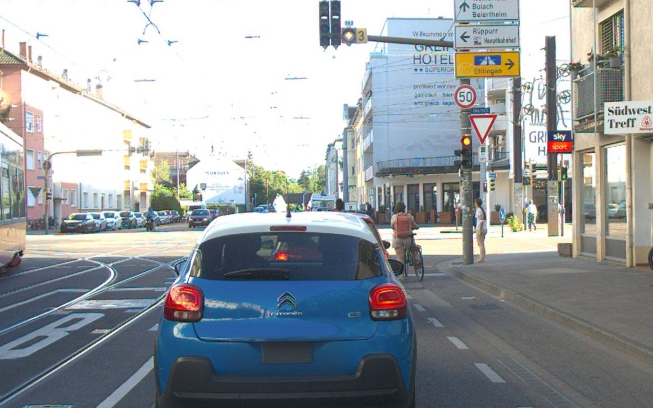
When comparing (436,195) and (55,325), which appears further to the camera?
(436,195)

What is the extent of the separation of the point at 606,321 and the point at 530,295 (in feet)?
11.2

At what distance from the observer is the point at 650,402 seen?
7.05 m

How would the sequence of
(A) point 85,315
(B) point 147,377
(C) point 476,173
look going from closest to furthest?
(B) point 147,377 < (A) point 85,315 < (C) point 476,173

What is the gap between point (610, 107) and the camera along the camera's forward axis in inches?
693

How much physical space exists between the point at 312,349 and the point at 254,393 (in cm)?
43

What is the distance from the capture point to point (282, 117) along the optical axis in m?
41.2

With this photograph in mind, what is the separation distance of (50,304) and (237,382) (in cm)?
1039

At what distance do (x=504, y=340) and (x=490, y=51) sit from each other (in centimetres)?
1364

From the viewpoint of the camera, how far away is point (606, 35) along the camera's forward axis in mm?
20750

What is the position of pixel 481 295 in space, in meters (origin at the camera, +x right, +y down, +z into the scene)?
(2.75, 1.55, 15.94)

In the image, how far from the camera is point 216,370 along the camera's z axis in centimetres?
548

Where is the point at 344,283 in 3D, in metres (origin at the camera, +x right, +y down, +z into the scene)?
(0.11, 0.47, 5.65)

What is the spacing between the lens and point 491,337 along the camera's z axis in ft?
36.2

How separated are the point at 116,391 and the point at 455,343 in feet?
13.9

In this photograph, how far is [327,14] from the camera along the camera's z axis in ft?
75.3

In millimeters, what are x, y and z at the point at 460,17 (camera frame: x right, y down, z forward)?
(3429, -4545, 23092)

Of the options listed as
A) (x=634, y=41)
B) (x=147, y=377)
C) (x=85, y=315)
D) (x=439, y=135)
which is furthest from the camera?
(x=439, y=135)

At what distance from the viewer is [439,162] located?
7395 centimetres

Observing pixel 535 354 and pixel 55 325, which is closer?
pixel 535 354

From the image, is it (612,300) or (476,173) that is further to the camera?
(476,173)

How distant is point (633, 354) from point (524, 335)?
1824 millimetres

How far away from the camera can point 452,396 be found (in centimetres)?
746
